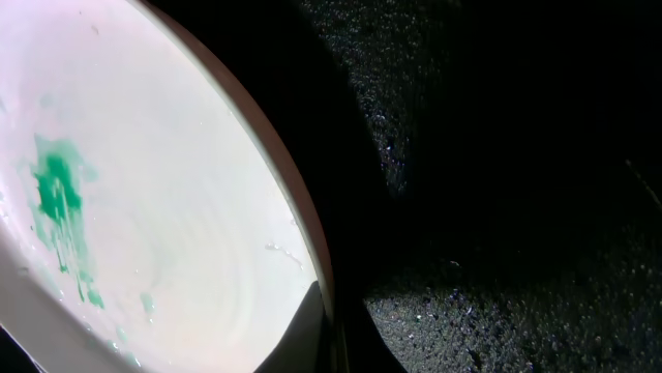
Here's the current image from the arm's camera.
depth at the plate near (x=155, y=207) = 110 millimeters
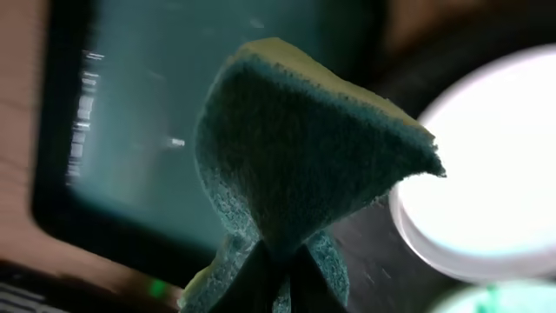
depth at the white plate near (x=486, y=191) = 220 millimeters
